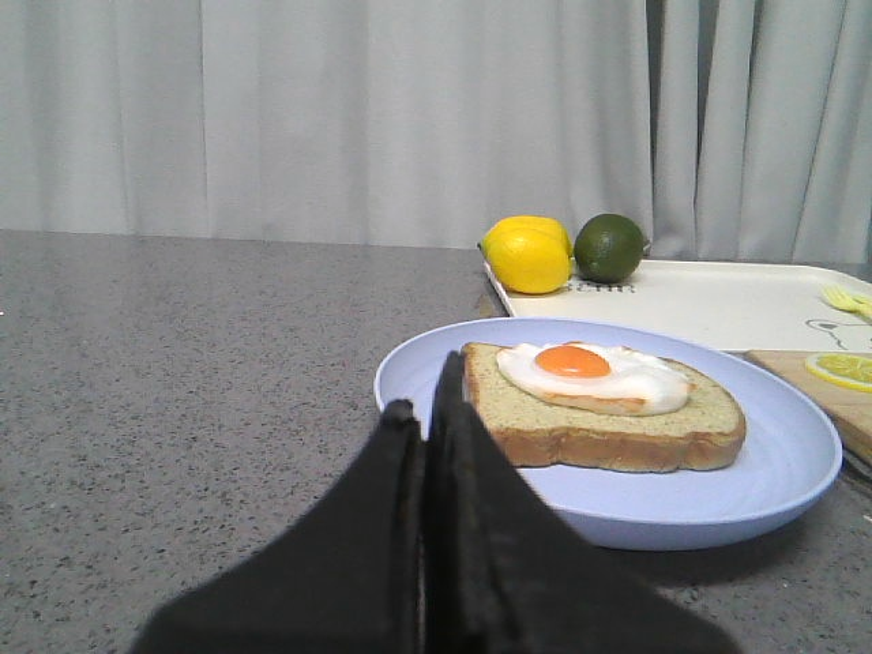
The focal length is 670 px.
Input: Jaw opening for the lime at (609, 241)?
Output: 6.6 cm
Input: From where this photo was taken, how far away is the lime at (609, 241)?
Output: 63.9 cm
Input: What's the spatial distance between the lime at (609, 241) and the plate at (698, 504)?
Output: 37.4 cm
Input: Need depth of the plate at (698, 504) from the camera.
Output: 29.8 cm
